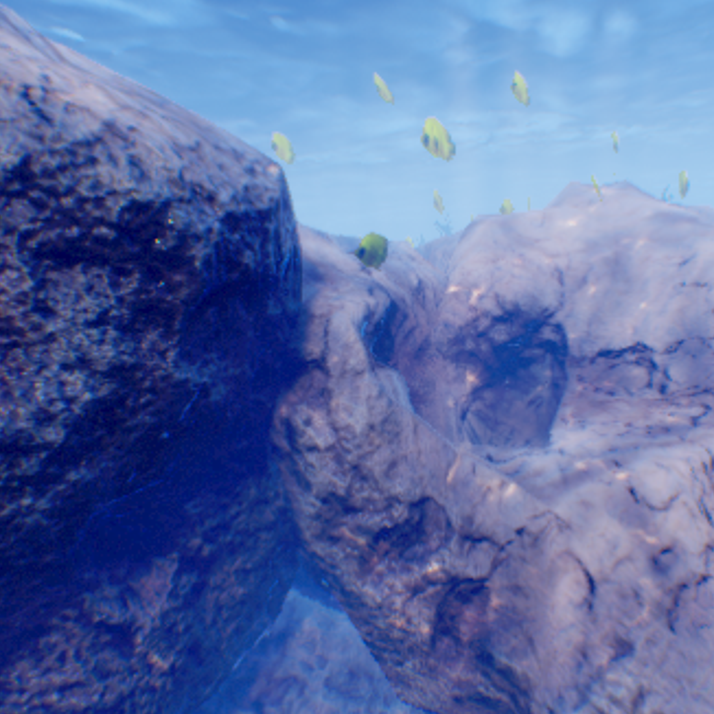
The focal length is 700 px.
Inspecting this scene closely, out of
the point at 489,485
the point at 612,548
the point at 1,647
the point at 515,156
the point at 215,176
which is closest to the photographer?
the point at 215,176

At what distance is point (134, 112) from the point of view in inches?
179

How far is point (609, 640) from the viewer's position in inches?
215

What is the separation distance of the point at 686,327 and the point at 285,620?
5.90 m

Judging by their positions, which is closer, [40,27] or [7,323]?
[7,323]

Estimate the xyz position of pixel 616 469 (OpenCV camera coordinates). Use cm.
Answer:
(233, 101, 604)

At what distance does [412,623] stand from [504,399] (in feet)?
10.6

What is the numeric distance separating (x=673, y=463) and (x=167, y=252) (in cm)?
442

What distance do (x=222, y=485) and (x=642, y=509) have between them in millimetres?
3652

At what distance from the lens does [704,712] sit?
5122 millimetres

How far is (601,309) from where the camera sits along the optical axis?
25.1 ft

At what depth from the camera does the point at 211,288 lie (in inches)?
184

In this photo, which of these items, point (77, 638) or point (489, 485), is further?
point (489, 485)

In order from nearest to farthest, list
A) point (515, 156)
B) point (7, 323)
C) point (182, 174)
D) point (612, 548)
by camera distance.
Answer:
point (7, 323)
point (182, 174)
point (612, 548)
point (515, 156)

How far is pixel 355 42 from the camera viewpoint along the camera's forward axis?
20264 millimetres

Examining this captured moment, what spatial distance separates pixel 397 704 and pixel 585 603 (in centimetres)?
312

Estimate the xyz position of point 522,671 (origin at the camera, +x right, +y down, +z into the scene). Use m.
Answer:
(1.43, 2.68, 5.87)

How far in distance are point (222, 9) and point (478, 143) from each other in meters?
22.3

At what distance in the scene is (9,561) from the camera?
467cm

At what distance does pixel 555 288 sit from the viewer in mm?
7820

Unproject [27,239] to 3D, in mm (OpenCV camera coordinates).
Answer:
(-1787, -643, 4050)

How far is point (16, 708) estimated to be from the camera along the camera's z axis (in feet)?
17.5

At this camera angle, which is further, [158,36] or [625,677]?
[158,36]
